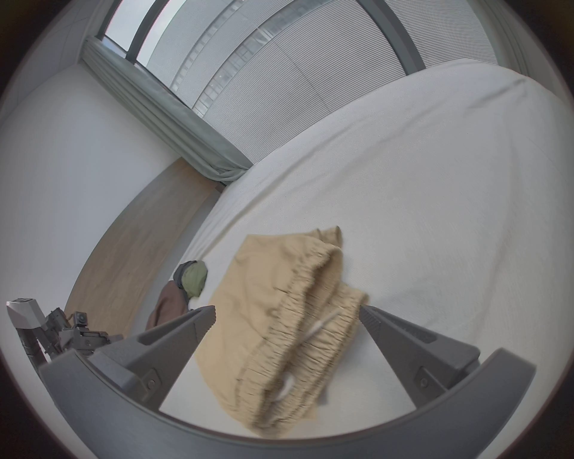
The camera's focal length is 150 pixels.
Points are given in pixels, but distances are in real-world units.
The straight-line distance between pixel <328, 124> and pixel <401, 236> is 66.0 centimeters.
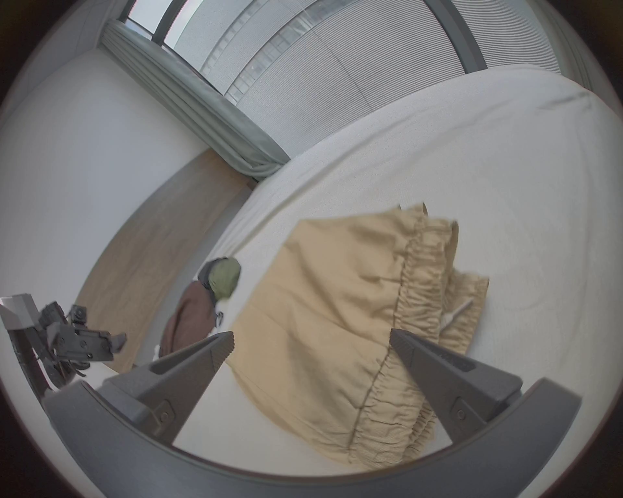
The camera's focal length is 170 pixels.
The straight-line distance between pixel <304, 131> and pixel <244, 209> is 64.8 centimeters.
